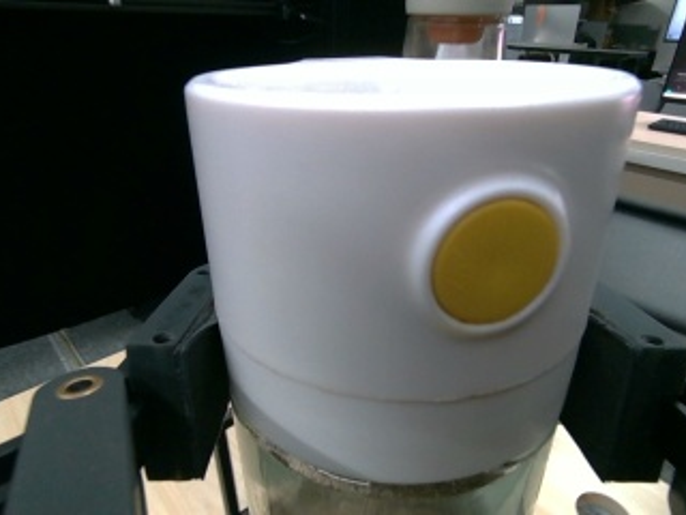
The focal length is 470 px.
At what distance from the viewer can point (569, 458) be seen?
0.457 metres

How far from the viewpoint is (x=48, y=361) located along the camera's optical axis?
142.9 centimetres

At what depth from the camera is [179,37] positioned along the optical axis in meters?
1.263

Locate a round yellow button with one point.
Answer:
(494, 258)

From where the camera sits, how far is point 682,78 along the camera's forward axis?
8.494 ft

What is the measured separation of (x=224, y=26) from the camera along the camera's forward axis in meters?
1.328

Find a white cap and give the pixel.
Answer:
[404,245]

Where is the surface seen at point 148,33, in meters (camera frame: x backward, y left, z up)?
(-1.207, 0.505, 0.585)

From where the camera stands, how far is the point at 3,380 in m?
1.335

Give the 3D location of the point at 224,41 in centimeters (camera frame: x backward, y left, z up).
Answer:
(-133.8, 34.3, 62.2)

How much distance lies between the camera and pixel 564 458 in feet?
1.499

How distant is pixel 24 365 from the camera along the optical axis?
1.399m
